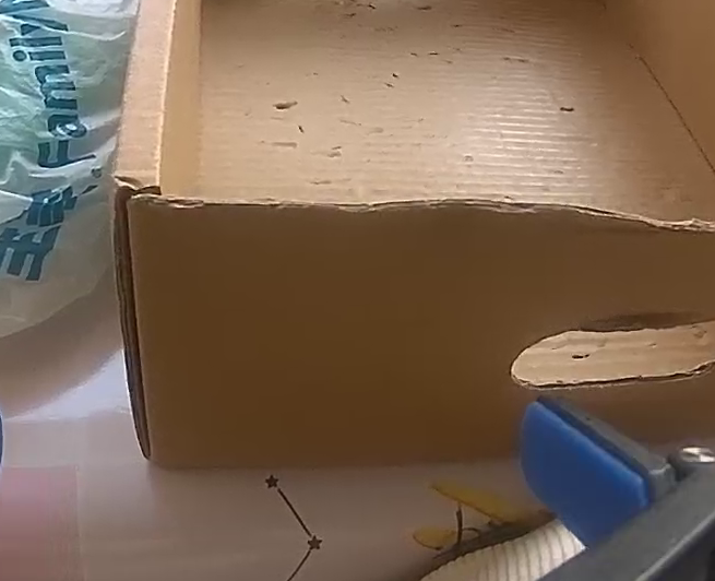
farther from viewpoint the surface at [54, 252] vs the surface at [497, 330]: the surface at [54, 252]
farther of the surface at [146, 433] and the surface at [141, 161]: the surface at [146, 433]
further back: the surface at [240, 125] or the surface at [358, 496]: the surface at [240, 125]
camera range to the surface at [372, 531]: 27 centimetres
